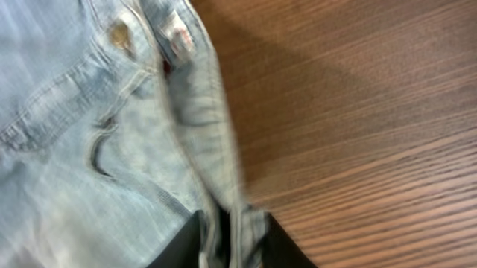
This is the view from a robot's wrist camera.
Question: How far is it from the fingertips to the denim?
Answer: 0.163 m

